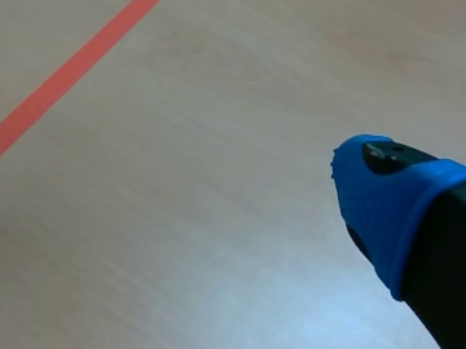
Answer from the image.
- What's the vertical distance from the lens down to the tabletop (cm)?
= 30.3
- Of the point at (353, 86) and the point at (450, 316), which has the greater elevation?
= point at (450, 316)
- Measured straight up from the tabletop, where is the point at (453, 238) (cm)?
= 23.5
